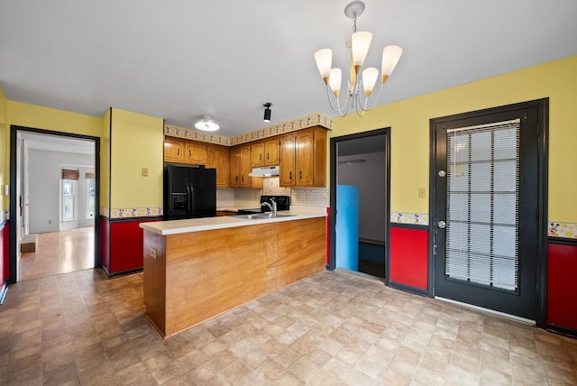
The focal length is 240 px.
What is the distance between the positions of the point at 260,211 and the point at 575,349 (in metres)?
4.06

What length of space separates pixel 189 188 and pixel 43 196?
6171 mm

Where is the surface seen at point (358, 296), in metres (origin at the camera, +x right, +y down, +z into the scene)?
(0.85, 1.26, 2.87)

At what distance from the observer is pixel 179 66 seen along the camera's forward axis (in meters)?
2.29

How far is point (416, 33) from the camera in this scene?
1.80 m

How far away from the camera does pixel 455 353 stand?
1.84m

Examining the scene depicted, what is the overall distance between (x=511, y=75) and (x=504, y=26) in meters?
0.92

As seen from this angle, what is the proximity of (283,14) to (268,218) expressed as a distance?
1.96 metres

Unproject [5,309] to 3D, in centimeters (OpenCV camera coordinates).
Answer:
(-291, 120, 243)

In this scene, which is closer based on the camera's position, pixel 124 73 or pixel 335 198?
pixel 124 73

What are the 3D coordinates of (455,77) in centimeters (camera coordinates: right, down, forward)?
(175, -121, 246)

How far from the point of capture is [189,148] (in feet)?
15.1

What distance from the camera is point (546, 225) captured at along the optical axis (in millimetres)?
2195

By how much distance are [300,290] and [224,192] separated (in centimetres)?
334

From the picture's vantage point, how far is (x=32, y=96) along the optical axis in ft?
9.64

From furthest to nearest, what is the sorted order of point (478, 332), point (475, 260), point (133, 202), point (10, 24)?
1. point (133, 202)
2. point (475, 260)
3. point (478, 332)
4. point (10, 24)

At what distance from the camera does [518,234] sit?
2.34 meters

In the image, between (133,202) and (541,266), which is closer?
(541,266)

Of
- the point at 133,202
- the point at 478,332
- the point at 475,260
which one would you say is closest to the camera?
the point at 478,332

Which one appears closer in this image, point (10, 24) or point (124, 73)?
point (10, 24)

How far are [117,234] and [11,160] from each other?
62.7 inches

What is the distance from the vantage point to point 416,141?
9.71 ft

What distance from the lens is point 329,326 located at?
2.19 metres
